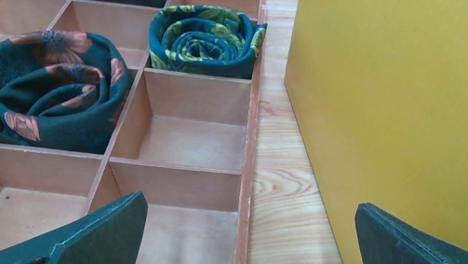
The brown divided tray at <181, 147> lies at roughly 28.5 cm from the camera.
The side offset from the fingertips to the brown divided tray at <181, 147> works out to 5.7 cm left.
